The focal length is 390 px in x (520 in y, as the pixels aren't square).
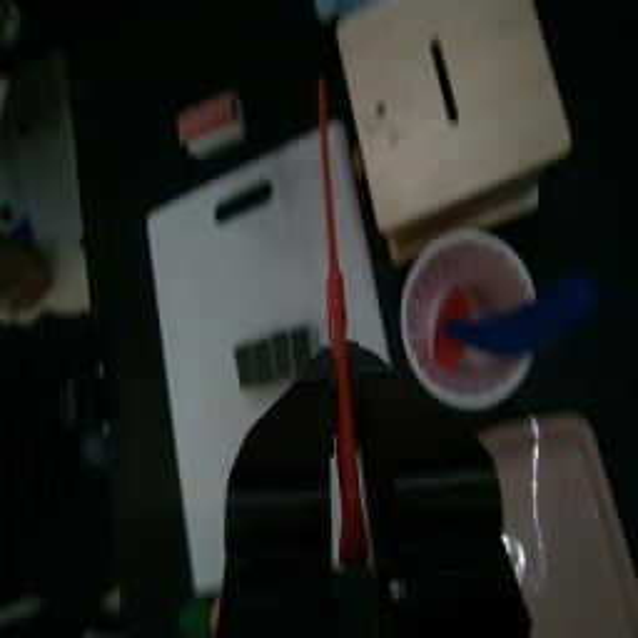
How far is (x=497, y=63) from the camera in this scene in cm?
31.6

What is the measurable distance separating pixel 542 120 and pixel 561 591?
293mm

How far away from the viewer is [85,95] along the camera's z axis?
1.855 feet

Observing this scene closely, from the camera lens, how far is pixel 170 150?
0.511 meters

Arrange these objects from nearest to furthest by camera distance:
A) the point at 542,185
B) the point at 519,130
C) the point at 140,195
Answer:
the point at 519,130 < the point at 542,185 < the point at 140,195

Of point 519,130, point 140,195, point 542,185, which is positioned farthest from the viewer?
point 140,195

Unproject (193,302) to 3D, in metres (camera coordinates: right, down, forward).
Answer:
(-0.153, -0.015, 0.465)

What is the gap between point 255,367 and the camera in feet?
1.357

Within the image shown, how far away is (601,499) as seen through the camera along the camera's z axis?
0.328 metres

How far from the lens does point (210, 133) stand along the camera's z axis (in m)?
0.477

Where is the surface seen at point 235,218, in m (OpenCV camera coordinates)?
(-0.103, -0.092, 0.468)

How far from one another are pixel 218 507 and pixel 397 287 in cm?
25.8

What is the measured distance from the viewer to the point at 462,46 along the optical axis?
0.325 meters

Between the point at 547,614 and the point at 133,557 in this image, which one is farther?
the point at 133,557

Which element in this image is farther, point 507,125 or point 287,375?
point 287,375

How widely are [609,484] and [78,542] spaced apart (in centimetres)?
55.6

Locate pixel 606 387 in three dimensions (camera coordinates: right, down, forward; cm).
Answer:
(25.6, 4.6, 34.6)

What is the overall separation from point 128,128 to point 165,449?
33.6 cm

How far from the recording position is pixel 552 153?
298 millimetres

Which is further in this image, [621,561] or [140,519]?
[140,519]

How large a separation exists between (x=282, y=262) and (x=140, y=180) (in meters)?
0.228

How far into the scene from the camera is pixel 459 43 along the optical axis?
326mm

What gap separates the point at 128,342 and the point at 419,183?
1.225 feet
